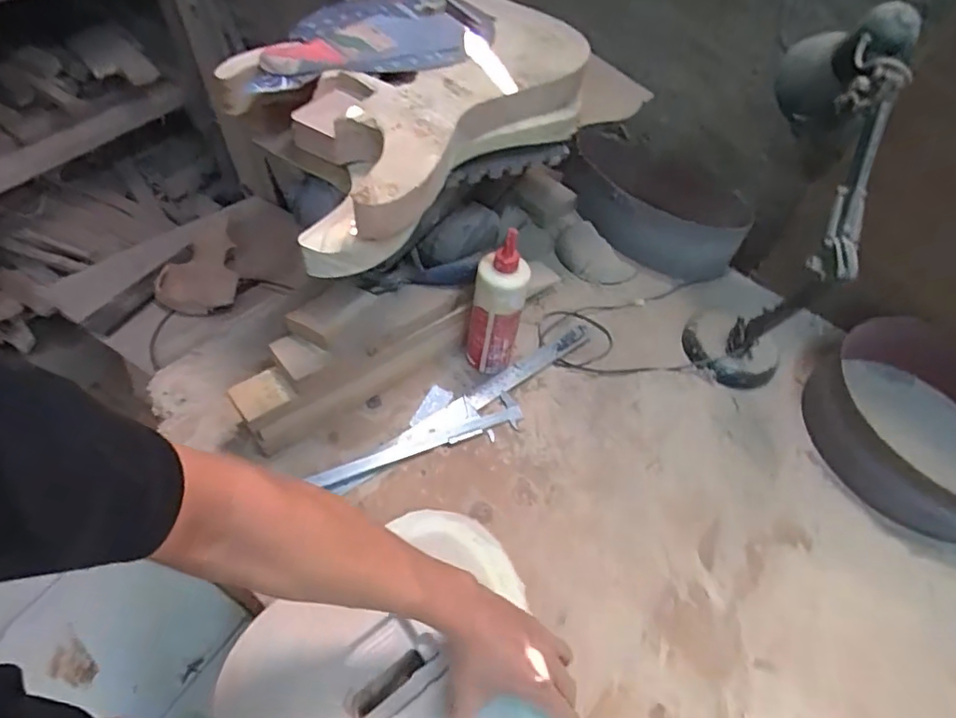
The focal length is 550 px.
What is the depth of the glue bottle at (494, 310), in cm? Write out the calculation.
Edge pixels: (513, 228), (483, 374)
Real size ~ 19.8 cm
Size in the image = sqrt((513 - 483)**2 + (374 - 228)**2) = 149 px
Distance from the camera = focal length * real size / size in the image = 550 * 19.8 / 149 = 73.1 cm
